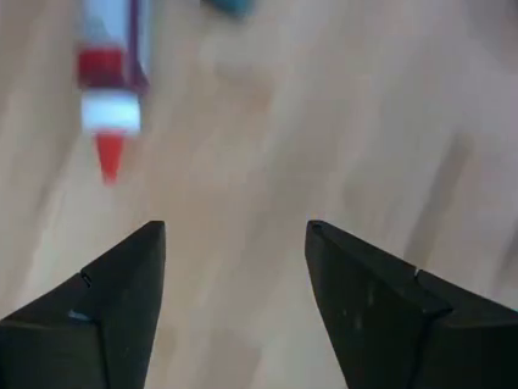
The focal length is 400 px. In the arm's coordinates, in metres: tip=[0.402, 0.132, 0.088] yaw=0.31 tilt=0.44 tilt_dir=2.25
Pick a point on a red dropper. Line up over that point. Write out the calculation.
Red dropper: at (109, 67)
Where the gripper would land: (257, 220)
Gap right in the image ~ -0.065 m
Gap up in the image ~ 0.070 m
Image right, in the arm's axes = (cos(yaw), sin(yaw)) = (cos(0.31), sin(0.31)) = (0.952, 0.305)
Image up, in the arm's axes = (-sin(yaw), cos(yaw)) = (-0.305, 0.952)
Move = gap right * image right + gap up * image up = -0.065 * (0.952, 0.305) + 0.070 * (-0.305, 0.952) = (-0.083, 0.047) m
Goal = tip + move = (0.402, 0.132) + (-0.083, 0.047) = (0.319, 0.179) m
Length of the move = sqrt((-0.083)**2 + 0.047**2) = 0.095 m
Lined up before the move (within 0.02 m)? 0.095 >= 0.02, so no
